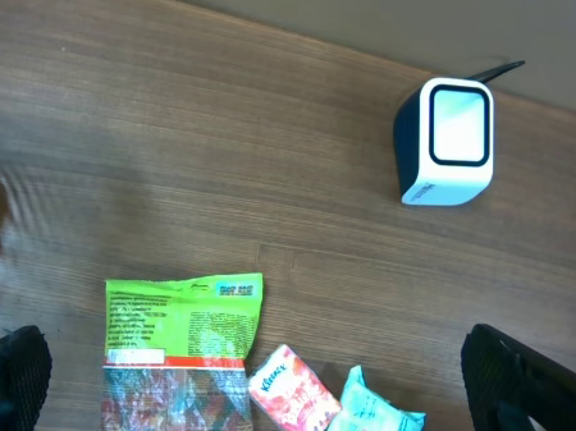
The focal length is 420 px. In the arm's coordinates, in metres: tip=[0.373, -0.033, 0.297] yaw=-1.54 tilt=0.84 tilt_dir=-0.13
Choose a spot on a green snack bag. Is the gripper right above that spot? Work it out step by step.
Green snack bag: at (182, 322)
Where the gripper would land: (194, 358)
Gap right in the image: about -0.012 m
Gap up in the image: about 0.028 m
Image right, in the arm's axes = (cos(yaw), sin(yaw)) = (cos(-1.54), sin(-1.54)) = (0.031, -1.000)
Image up, in the arm's axes = (-sin(yaw), cos(yaw)) = (1.000, 0.031)
Move = gap right * image right + gap up * image up = -0.012 * (0.031, -1.000) + 0.028 * (1.000, 0.031) = (0.028, 0.013) m
Target = tip + move = (0.373, -0.033) + (0.028, 0.013) = (0.401, -0.020) m
Distance to move = sqrt(0.028^2 + 0.013^2) = 0.031 m
Lined up (within 0.02 m)? 0.031 >= 0.02, so no
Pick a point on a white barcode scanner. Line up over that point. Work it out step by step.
White barcode scanner: at (443, 122)
Where the gripper would land: (194, 358)
Gap right in the image: about 0.238 m
Gap up in the image: about 0.232 m
Image right, in the arm's axes = (cos(yaw), sin(yaw)) = (cos(-1.54), sin(-1.54)) = (0.031, -1.000)
Image up, in the arm's axes = (-sin(yaw), cos(yaw)) = (1.000, 0.031)
Move = gap right * image right + gap up * image up = 0.238 * (0.031, -1.000) + 0.232 * (1.000, 0.031) = (0.239, -0.231) m
Target = tip + move = (0.373, -0.033) + (0.239, -0.231) = (0.612, -0.264) m
Distance to move = sqrt(0.239^2 + (-0.231)^2) = 0.332 m
Already lined up (within 0.02 m)? 0.332 >= 0.02, so no
